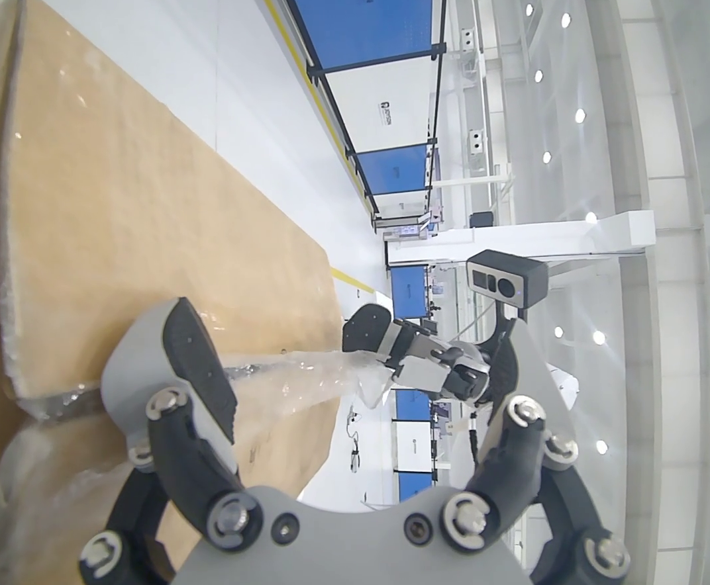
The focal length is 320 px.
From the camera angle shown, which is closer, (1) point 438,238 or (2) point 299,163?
(2) point 299,163

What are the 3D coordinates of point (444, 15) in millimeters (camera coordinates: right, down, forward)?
(621, -1941, 2188)

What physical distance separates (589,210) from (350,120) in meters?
4.30

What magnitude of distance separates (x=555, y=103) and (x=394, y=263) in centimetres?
398.7

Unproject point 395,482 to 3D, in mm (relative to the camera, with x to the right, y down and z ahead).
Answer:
(741, 3465, 5540)

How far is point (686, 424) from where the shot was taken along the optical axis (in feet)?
13.91

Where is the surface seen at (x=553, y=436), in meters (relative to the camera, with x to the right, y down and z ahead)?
(0.049, 0.036, 0.075)

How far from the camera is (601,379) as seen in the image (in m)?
5.30

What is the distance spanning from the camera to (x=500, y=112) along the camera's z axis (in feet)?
19.83

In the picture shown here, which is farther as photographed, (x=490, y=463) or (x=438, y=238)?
(x=438, y=238)

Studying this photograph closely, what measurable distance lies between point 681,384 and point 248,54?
257.65 inches

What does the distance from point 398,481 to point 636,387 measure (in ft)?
14.05

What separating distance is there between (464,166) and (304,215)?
444.6 centimetres

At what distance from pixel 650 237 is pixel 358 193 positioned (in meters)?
4.21

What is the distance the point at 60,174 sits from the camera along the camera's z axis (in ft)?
0.29

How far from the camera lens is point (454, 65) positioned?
5.51 meters

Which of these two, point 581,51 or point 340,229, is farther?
point 581,51

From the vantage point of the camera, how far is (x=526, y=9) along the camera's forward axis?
562.3 centimetres

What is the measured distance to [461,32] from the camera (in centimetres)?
529.4

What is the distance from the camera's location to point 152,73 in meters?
1.07

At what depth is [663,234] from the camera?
4.36m

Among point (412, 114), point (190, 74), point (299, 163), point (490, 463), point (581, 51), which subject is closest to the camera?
point (490, 463)

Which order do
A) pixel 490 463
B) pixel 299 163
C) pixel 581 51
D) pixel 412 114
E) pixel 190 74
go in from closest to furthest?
pixel 490 463, pixel 190 74, pixel 299 163, pixel 412 114, pixel 581 51
